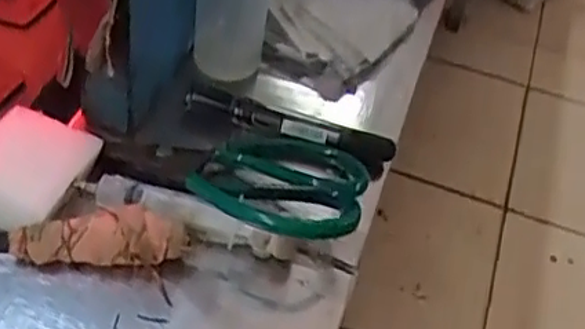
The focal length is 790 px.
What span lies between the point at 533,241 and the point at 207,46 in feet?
3.708

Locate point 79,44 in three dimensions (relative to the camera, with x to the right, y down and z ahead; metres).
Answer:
(-0.127, -0.072, 0.463)

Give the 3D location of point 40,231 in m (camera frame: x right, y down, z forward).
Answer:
(-0.135, 0.036, 0.417)

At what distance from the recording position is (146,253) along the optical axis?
1.398 feet

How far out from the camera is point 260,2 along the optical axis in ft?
1.923

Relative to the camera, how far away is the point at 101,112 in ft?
1.640

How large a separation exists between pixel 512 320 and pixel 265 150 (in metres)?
1.262

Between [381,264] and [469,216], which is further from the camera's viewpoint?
[469,216]

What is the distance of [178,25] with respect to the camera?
56.9 centimetres

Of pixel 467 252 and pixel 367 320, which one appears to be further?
pixel 467 252

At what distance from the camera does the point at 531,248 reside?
61.42 inches

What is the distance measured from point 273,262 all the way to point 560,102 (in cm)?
153.8

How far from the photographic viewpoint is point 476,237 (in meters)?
1.559

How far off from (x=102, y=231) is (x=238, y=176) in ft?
0.355

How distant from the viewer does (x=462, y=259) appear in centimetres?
152.3

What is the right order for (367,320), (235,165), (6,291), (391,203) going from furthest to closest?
1. (391,203)
2. (367,320)
3. (235,165)
4. (6,291)

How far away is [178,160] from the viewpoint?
1.555 feet

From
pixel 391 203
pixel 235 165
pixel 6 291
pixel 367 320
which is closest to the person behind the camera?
pixel 6 291

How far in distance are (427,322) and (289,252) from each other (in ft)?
3.351

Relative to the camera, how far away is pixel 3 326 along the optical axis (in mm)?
394

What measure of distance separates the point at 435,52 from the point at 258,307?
171.0cm

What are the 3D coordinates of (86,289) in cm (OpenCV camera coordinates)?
(-11.1, 6.7, 42.0)

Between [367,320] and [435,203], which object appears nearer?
[367,320]
